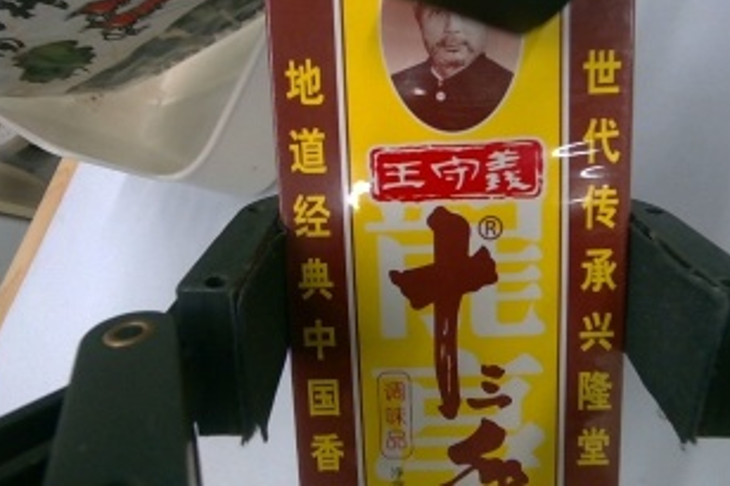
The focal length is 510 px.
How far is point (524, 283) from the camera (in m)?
0.080
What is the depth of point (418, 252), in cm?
7.9
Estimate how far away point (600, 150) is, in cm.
7.6
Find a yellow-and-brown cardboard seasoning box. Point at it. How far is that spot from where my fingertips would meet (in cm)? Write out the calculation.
Where the fingertips would meet: at (443, 230), depth: about 11.2 cm
Yellow-and-brown cardboard seasoning box: at (453, 122), depth: about 7.6 cm
Ahead = object depth - fingertip depth = 7.6 - 11.2 = -3.6 cm
Right of the fingertips: about -0.2 cm
Down from the fingertips: about -1.8 cm
Total distance = sqrt(ahead^2 + right^2 + down^2) = sqrt((-3.6)^2 + (-0.2)^2 + (-1.8)^2) = 4.0 cm
